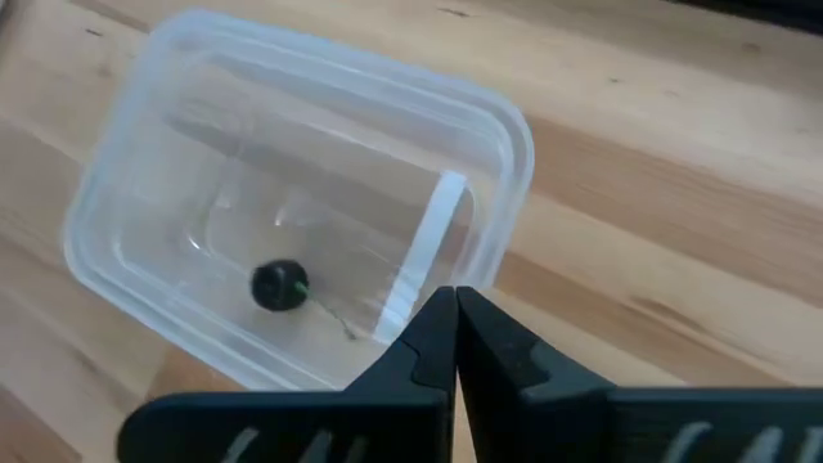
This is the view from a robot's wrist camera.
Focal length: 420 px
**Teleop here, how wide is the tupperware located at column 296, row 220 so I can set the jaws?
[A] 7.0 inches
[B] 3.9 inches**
[A]

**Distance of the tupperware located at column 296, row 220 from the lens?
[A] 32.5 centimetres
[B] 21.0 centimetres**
[B]

